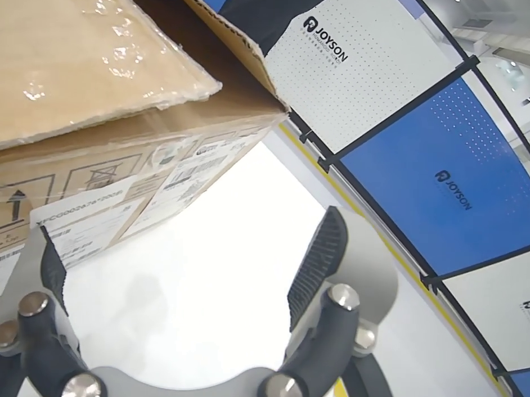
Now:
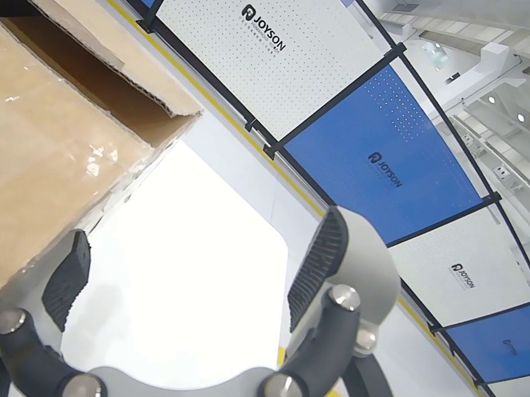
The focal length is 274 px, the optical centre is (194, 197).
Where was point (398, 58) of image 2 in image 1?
[470, 71]
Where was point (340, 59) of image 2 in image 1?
[407, 71]
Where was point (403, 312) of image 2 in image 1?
[464, 350]
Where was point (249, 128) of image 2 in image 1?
[304, 139]
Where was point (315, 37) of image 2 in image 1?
[380, 48]
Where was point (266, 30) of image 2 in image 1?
[328, 41]
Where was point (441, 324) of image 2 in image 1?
[506, 368]
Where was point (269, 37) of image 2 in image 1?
[330, 48]
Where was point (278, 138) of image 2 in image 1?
[335, 151]
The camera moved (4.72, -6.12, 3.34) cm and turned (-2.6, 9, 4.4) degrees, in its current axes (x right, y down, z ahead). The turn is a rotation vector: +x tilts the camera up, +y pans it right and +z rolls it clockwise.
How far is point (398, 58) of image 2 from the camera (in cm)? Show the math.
Match in image 1: (470, 71)
Lens distortion: too large to triangulate
Depth ≈ 177.3 cm
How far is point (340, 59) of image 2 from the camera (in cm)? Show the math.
Match in image 1: (407, 71)
Lens distortion: too large to triangulate
Depth ≈ 189.9 cm
